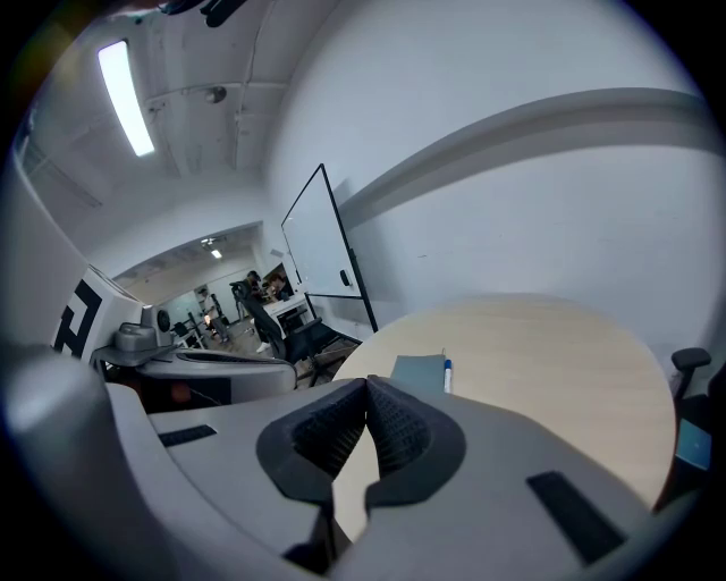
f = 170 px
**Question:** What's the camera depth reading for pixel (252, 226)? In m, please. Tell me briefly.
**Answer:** Estimated at 2.99 metres.

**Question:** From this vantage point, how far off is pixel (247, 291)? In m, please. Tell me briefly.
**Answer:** I'd estimate 1.42 metres.

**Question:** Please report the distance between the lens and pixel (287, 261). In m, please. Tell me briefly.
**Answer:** Depth: 3.18 metres.

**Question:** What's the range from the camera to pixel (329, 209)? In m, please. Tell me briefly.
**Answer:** Estimated at 1.08 metres.

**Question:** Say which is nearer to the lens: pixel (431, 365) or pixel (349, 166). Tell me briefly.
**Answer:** Pixel (431, 365), by the look of it.

